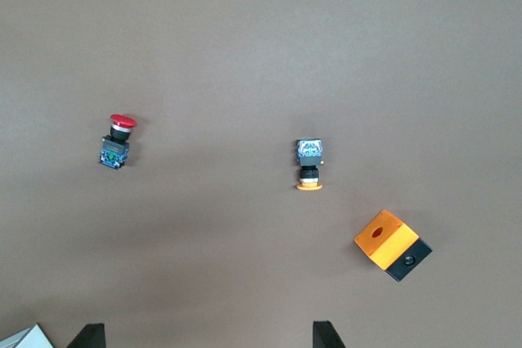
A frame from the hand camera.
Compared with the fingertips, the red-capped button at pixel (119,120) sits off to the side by 0.155 m to the left.
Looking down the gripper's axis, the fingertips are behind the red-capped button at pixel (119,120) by 0.382 m.
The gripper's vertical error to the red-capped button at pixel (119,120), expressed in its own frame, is 0.135 m up.
